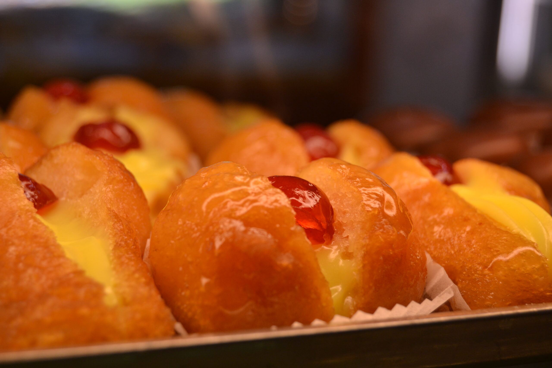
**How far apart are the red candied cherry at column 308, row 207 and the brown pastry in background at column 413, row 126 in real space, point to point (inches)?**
7.7in.

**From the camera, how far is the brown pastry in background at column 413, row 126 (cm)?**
35.9cm.

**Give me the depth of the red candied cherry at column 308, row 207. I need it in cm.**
17.9cm.

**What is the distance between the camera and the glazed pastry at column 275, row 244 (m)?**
0.169m.

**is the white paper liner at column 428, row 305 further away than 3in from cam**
Yes.

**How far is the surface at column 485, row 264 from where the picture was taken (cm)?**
19.5cm.

